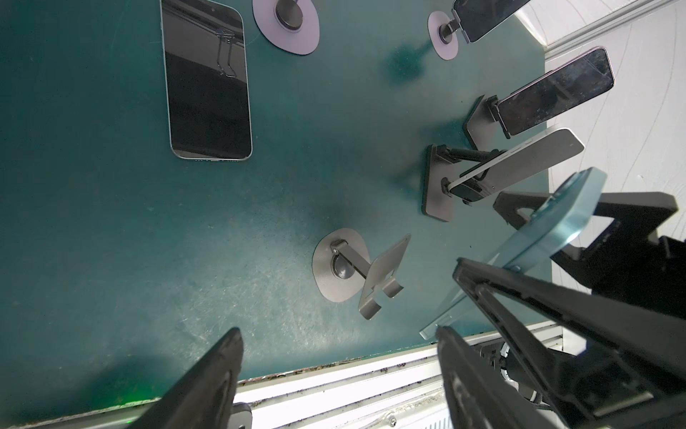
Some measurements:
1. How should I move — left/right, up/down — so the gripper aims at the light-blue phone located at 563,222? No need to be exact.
The offset is 0.09 meters to the right and 0.04 meters up.
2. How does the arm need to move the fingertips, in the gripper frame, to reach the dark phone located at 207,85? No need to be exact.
About 0.13 meters to the left, 0.08 meters up and 0.20 meters forward.
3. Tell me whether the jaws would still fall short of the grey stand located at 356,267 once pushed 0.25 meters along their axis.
Nope
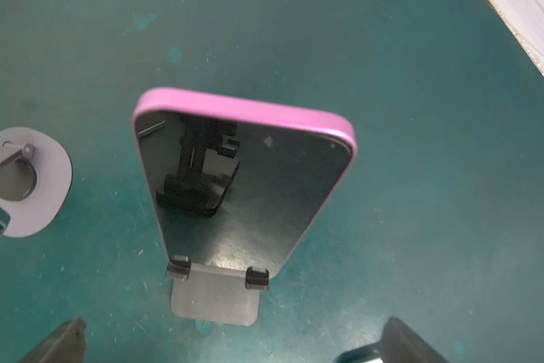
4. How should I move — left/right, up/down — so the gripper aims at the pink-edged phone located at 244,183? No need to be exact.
The offset is 0.01 meters to the right and 0.03 meters up.
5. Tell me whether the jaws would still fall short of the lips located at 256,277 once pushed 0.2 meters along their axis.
Nope
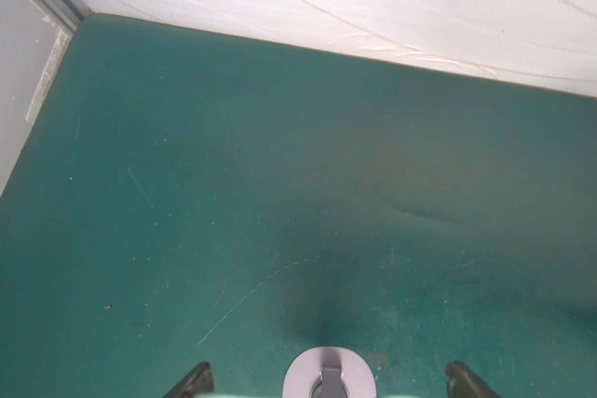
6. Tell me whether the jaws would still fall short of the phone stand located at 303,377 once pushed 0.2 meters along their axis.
Nope
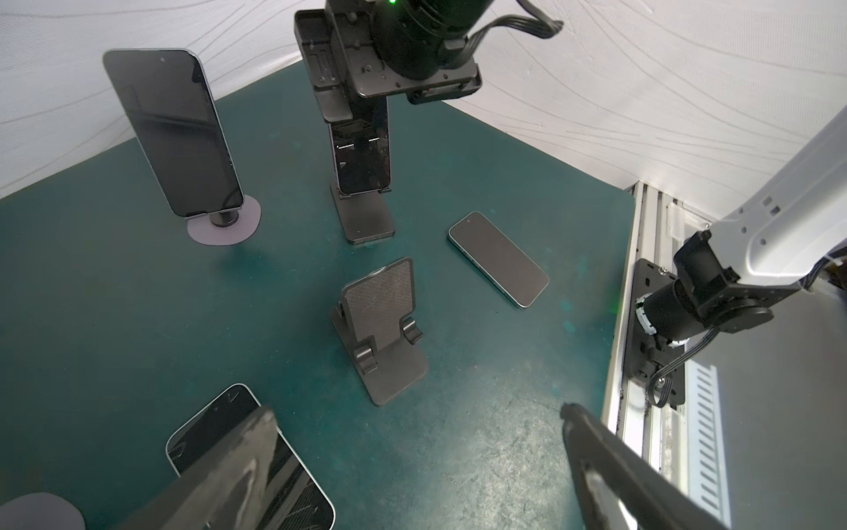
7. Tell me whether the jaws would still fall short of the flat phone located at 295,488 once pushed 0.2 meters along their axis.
Nope
